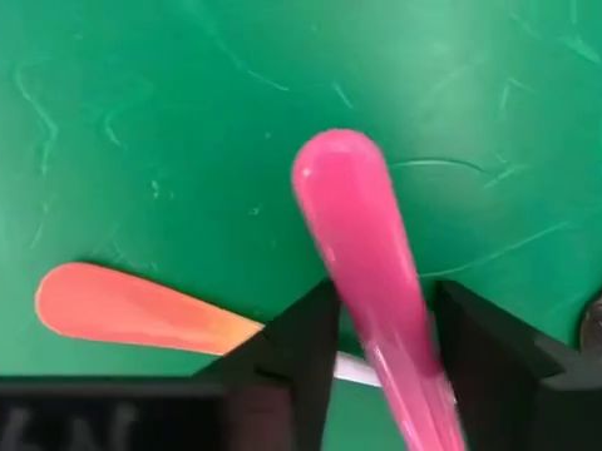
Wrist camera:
Would nudging the camera rightward bring the orange handle closer to the middle of the view?
A. no B. yes
-> A. no
In standard image coordinates, is the x value of the orange handle less than half the image width?
A. yes B. no
-> A. yes
